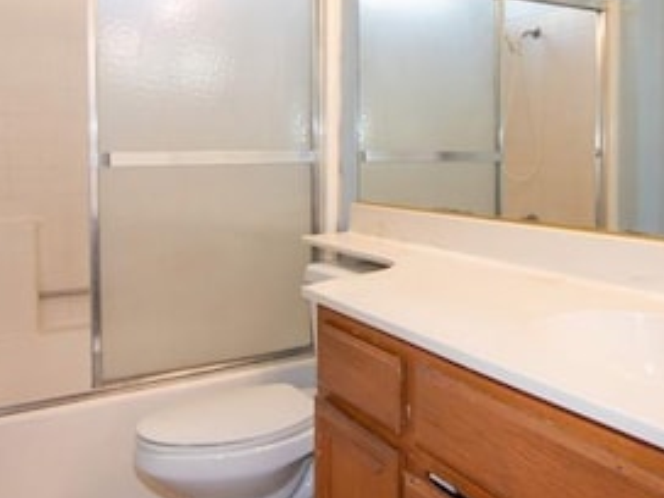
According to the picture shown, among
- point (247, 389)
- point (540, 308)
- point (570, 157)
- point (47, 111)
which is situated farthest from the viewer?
point (47, 111)

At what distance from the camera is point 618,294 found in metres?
1.29

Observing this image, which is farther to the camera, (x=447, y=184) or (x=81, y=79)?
(x=81, y=79)

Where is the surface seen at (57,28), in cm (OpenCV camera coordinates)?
(-118, -97, 279)

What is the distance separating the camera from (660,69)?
1279mm

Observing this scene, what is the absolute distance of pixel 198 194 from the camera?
7.14 ft

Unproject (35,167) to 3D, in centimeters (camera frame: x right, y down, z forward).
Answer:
(-125, -37, 283)

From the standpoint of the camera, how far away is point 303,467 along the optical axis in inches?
74.7

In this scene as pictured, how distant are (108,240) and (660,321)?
1.58 metres

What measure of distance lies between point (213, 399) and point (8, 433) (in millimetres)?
582

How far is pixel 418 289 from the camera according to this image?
1402 mm

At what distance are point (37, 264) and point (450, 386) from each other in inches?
88.3

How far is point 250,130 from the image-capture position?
221cm

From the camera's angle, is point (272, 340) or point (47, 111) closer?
point (272, 340)

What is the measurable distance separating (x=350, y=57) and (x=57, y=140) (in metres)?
1.41

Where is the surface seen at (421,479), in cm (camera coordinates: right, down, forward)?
(16, 39, 117)

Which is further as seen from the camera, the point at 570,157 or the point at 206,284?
the point at 206,284

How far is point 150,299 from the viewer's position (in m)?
2.16

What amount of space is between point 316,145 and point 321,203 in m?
0.21

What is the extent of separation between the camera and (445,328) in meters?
1.12

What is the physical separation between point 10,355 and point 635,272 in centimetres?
230

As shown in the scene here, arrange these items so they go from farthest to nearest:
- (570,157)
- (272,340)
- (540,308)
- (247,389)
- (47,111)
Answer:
(47,111)
(272,340)
(247,389)
(570,157)
(540,308)

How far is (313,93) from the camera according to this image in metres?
2.28
